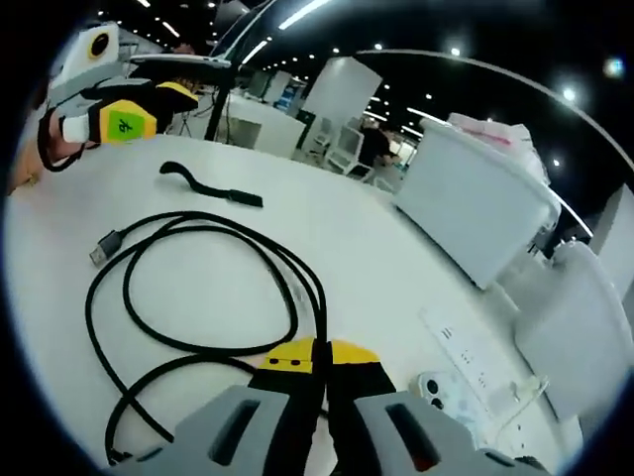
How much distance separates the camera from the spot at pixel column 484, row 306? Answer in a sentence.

The spot at pixel column 484, row 306 has a depth from the camera of 34.4 cm.

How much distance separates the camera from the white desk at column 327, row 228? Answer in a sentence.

The white desk at column 327, row 228 has a depth from the camera of 28.7 cm.

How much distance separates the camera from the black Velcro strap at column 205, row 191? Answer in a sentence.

The black Velcro strap at column 205, row 191 has a depth from the camera of 21.4 cm.

